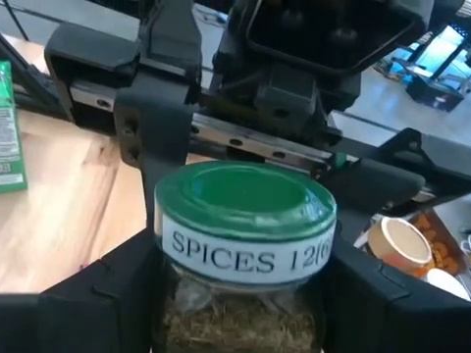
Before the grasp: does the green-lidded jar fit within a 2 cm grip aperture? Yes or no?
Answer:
no
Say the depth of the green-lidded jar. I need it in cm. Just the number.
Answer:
6.3
